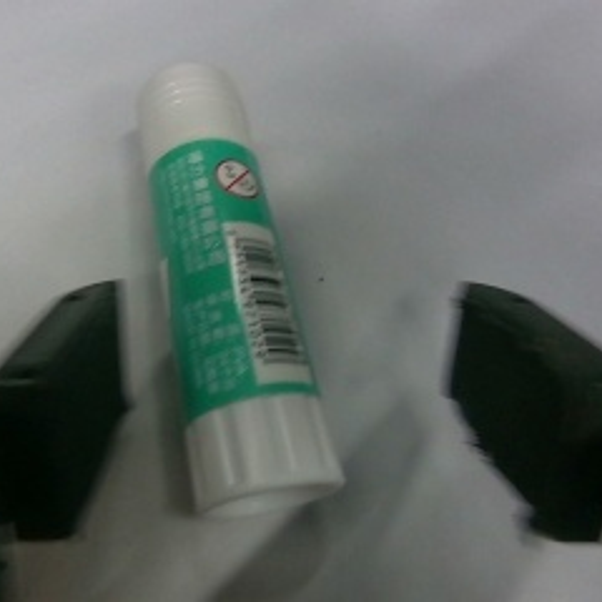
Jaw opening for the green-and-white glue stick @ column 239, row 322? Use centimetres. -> About 2.3 centimetres.
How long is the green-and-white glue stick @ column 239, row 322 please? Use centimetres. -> About 9.7 centimetres.
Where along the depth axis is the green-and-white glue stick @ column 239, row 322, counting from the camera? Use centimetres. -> About 9.4 centimetres.
